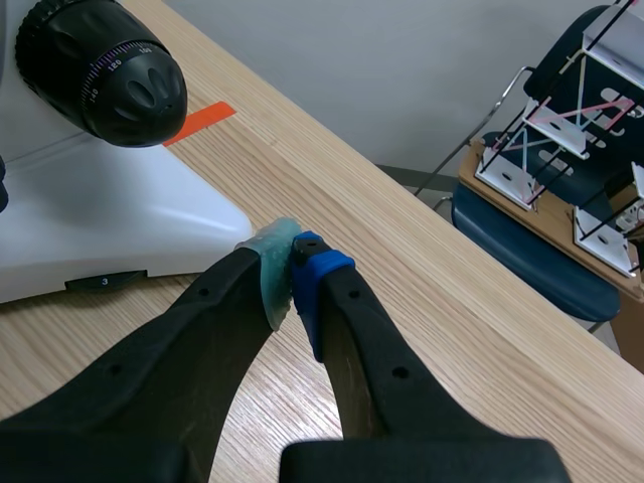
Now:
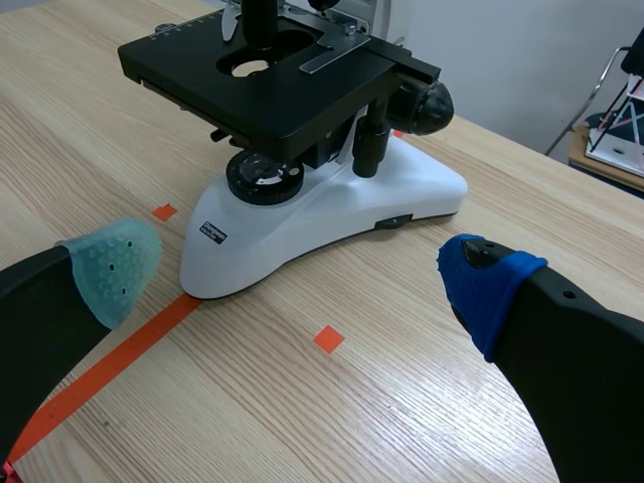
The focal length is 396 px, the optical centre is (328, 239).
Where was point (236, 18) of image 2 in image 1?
out of view
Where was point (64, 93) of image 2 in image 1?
out of view
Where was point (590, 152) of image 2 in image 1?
[479, 173]
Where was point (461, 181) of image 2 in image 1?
[241, 221]
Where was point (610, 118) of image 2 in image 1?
[504, 140]
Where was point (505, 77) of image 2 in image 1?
[413, 74]
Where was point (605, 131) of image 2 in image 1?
[498, 152]
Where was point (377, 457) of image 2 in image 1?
out of view
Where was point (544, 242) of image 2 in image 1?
hidden
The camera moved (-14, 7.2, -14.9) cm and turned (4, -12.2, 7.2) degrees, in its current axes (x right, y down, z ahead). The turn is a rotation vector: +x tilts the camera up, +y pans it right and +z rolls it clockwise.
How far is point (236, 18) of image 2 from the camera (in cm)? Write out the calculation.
Match in image 1: out of view, so can't triangulate
Depth ≈ 27.8 cm
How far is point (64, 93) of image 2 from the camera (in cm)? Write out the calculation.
Match in image 1: out of view, so can't triangulate
Depth ≈ 52.1 cm
